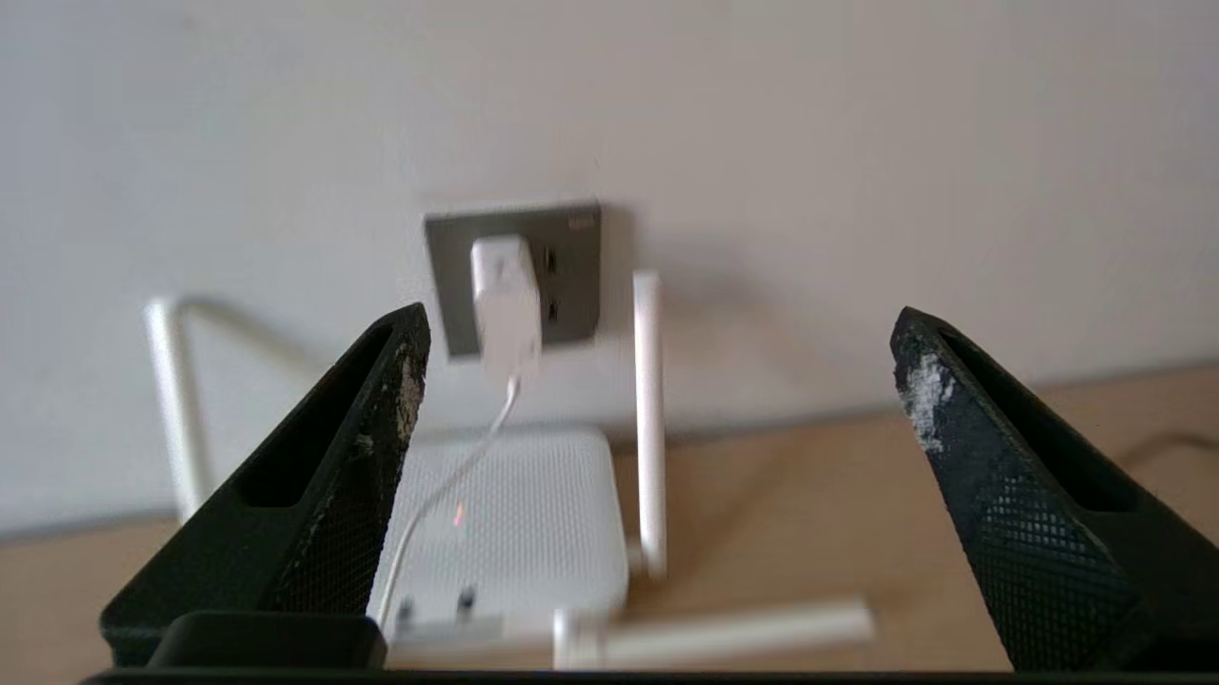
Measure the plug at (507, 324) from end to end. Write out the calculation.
Real span: about 6.6 cm
Edges: (501, 235), (512, 376)
Span in the image = sqrt((512 - 501)^2 + (376 - 235)^2) = 141 px
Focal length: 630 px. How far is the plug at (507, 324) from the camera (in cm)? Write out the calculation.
Depth = focal length * real span / span in the image = 630 * 6.6 / 141 = 29.5 cm
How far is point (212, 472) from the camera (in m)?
0.337
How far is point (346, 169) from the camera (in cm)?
26.4
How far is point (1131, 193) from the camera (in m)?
0.382
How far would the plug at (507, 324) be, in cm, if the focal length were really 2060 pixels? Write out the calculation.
Depth = focal length * real span / span in the image = 2060 * 6.6 / 141 = 96.4 cm
